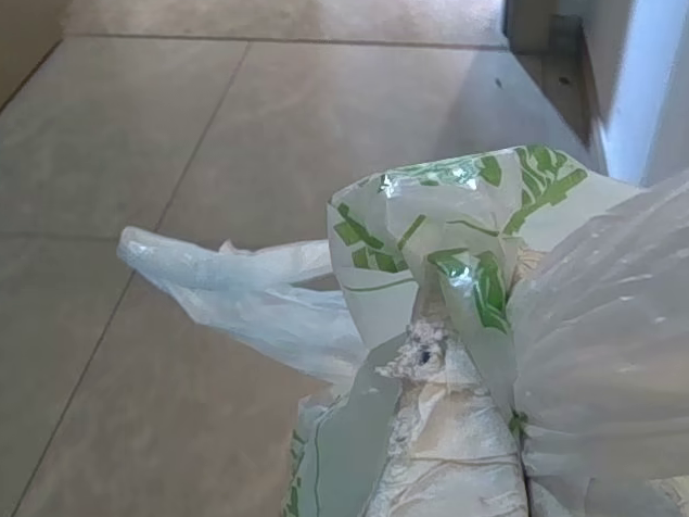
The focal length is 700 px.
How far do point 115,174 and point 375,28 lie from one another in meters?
0.65

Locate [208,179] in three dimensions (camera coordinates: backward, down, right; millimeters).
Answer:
(-1226, -128, -221)

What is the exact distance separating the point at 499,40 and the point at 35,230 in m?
0.95

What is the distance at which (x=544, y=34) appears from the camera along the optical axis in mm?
1414

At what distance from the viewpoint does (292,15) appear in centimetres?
162.4

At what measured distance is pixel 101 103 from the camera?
1.43 meters

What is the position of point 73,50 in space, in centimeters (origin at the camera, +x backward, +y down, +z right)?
(-158.3, -42.8, -55.6)

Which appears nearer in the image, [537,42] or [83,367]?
[83,367]

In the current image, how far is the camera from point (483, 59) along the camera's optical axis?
4.716 ft

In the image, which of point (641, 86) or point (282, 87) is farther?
point (282, 87)

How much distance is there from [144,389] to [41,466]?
0.471 ft

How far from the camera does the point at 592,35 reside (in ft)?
4.08

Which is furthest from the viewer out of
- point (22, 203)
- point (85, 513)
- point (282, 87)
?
point (282, 87)

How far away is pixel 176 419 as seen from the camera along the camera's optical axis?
890 millimetres

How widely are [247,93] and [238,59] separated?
137 mm

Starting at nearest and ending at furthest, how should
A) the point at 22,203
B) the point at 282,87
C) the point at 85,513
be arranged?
the point at 85,513
the point at 22,203
the point at 282,87

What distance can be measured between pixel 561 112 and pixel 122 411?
90.0 centimetres

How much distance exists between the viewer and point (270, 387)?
91.0 cm

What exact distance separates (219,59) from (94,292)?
64.6 cm

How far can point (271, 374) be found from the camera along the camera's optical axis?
917mm

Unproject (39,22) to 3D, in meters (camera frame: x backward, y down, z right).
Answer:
(-1.540, -0.469, -0.603)

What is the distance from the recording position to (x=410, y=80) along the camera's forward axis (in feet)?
4.58

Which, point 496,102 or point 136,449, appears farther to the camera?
point 496,102
